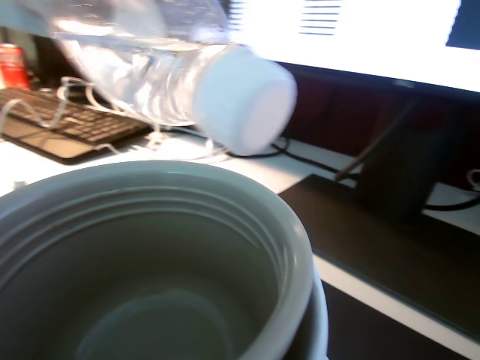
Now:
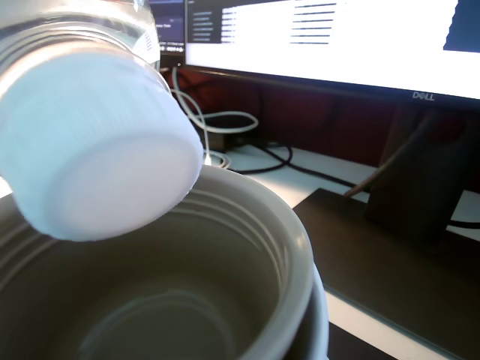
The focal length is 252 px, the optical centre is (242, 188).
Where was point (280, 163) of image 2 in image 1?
[277, 150]
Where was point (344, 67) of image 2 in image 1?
[344, 57]
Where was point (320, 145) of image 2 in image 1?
[315, 138]
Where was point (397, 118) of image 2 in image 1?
[387, 109]
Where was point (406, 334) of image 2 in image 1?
[379, 289]
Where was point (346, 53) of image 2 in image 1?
[346, 45]
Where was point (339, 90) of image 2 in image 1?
[337, 77]
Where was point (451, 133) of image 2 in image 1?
[432, 125]
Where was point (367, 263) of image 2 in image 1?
[350, 235]
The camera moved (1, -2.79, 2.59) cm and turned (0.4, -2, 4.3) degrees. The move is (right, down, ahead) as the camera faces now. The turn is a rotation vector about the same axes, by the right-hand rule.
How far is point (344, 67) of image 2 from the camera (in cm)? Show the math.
Match in image 1: (344, 57)
Lens distortion: small
Corrected for the turn = (344, 57) rotated by (-0.4, 2, -4.3) degrees = (344, 50)
Parallax in y = 50 - 67 = -17 px
Pixels from centre = 50 - 188 = -138 px
Depth = (focal length · move down - pixels from centre · move ahead) / parallax = (252 · (-2.79) - (-138) · 2.59) / (-17) = (-703.08 - (-357.42)) / (-17) = -345.66 / (-17) = 20.3 cm
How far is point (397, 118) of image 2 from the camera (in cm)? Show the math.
Match in image 1: (387, 109)
Lens distortion: small
Corrected for the turn = (387, 109) rotated by (-0.4, 2, -4.3) degrees = (392, 98)
Parallax in y = 98 - 118 = -20 px
Pixels from centre = 98 - 188 = -90 px
Depth = (focal length · move down - pixels from centre · move ahead) / parallax = (252 · (-2.79) - (-90) · 2.59) / (-20) = (-703.08 - (-233.1)) / (-20) = -469.98 / (-20) = 23.5 cm
